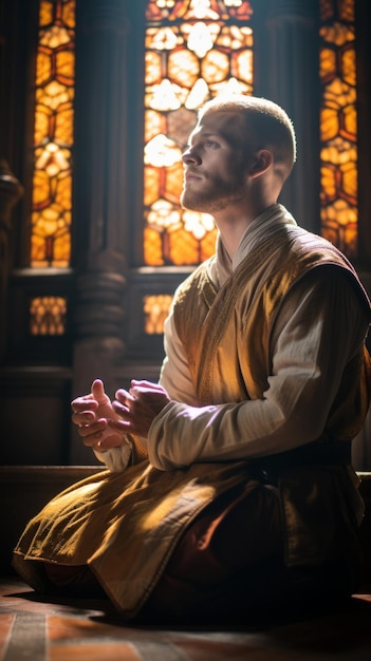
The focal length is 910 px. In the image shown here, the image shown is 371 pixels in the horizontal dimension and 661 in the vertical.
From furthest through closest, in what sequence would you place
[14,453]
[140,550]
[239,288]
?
1. [14,453]
2. [239,288]
3. [140,550]

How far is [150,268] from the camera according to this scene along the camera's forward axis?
16.6 ft

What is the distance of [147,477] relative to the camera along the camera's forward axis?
7.32 ft

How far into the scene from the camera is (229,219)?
2.43 metres

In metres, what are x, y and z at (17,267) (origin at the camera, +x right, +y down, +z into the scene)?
(-0.96, -0.36, 5.18)

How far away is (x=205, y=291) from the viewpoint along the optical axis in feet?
8.11

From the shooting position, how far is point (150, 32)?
17.6 feet

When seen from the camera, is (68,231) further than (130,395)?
Yes

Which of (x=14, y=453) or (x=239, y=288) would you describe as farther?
(x=14, y=453)

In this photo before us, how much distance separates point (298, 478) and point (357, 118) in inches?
137

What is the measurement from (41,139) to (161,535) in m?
3.79

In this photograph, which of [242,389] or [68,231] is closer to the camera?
[242,389]

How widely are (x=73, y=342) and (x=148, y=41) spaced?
185cm

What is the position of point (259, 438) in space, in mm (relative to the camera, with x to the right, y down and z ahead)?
(162, 237, 1989)

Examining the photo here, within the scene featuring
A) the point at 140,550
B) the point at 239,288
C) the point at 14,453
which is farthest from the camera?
the point at 14,453

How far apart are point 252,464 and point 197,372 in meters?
0.36

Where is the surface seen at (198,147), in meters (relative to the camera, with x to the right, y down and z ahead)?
(0.03, -0.49, 2.41)

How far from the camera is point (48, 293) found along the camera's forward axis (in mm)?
5082

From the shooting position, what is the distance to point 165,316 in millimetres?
4984

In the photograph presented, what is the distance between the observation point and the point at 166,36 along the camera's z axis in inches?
210

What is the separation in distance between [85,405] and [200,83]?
326 cm

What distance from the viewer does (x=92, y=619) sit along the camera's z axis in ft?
6.40

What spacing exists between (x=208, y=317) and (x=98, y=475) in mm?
560
